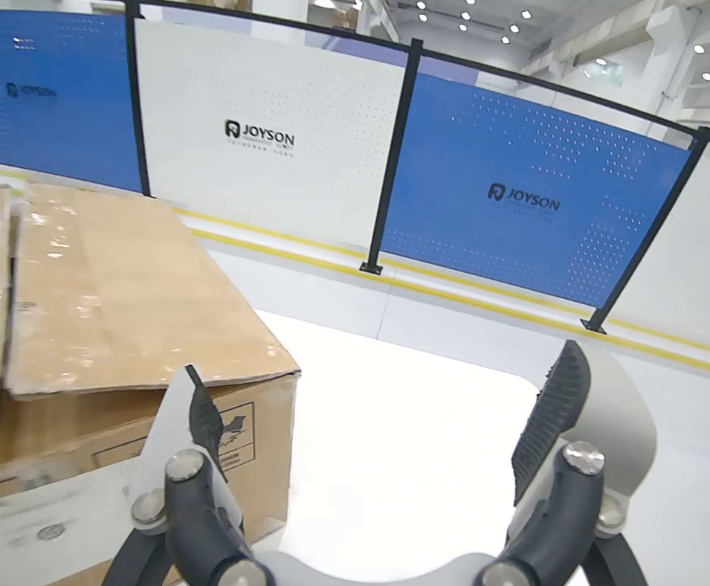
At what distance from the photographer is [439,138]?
195.4 centimetres

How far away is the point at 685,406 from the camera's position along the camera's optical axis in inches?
60.47

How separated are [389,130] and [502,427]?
187.0 cm

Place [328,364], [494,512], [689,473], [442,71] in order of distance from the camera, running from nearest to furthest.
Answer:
1. [494,512]
2. [328,364]
3. [689,473]
4. [442,71]

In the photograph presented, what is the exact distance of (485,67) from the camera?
178.8cm

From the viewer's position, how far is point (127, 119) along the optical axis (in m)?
2.216

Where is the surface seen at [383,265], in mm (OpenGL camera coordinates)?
(164, 130, -2281)

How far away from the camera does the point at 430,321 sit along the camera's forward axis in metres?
1.805

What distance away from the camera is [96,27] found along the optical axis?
2015mm

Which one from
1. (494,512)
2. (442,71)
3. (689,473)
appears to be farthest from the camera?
(442,71)

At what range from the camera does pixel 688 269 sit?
187.7cm

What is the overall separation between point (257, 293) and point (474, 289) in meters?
1.249

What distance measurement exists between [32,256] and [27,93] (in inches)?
109.36

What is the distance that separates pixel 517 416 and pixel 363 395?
0.204m

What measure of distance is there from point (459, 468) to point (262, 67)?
219.7cm

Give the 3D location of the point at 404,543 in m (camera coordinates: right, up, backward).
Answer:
(0.040, -0.215, -0.284)

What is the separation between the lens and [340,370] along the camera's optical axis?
0.468 meters

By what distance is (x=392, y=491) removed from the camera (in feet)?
1.069

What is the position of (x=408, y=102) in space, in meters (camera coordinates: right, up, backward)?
(0.264, 0.953, -1.923)

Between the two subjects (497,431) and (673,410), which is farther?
(673,410)

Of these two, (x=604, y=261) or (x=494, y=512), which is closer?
(x=494, y=512)

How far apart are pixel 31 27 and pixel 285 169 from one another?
60.15 inches

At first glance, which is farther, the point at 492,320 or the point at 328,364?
the point at 492,320
